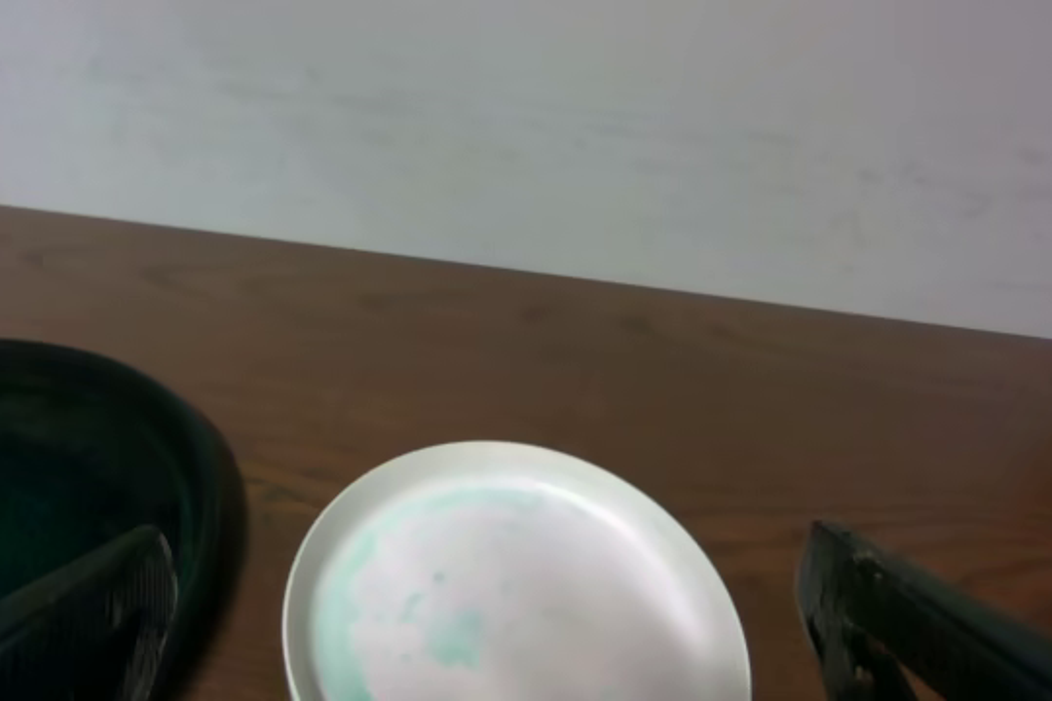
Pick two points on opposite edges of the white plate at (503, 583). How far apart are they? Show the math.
Actual size ≈ 18.2 cm
Edges: (293, 571), (713, 571)
Apparent size = 713 − 293 = 420 px
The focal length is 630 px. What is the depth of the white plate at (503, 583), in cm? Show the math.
Distance from the camera = focal length × actual size / apparent size = 630 × 18.2 / 420 = 27.3 cm
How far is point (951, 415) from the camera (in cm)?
46.3
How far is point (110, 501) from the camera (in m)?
0.312
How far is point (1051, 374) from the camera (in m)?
0.533
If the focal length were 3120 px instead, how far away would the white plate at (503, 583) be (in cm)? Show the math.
Distance from the camera = focal length × actual size / apparent size = 3120 × 18.2 / 420 = 135.2 cm
